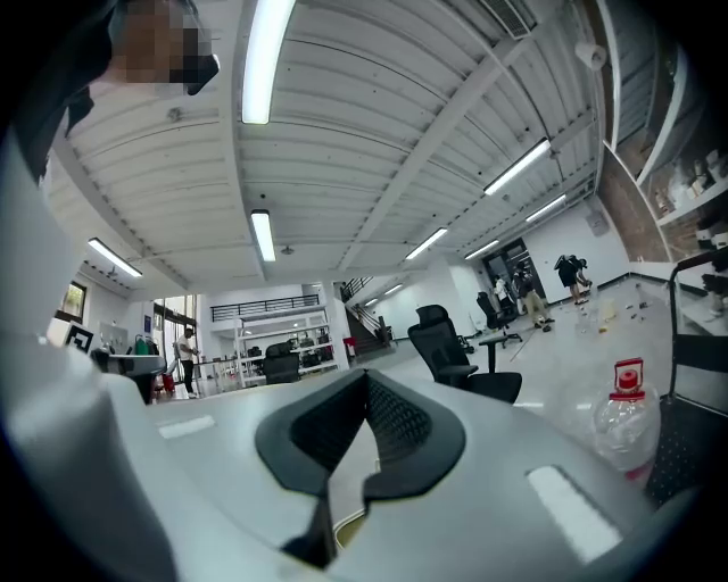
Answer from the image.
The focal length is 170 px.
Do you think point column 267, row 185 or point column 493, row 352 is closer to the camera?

point column 493, row 352

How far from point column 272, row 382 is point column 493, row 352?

2.34 m

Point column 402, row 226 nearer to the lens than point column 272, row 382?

nope

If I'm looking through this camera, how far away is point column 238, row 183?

1.34 m

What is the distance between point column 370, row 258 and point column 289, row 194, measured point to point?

2.85 m

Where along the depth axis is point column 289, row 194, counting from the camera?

1.95 m

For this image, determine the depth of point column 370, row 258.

4.56 m

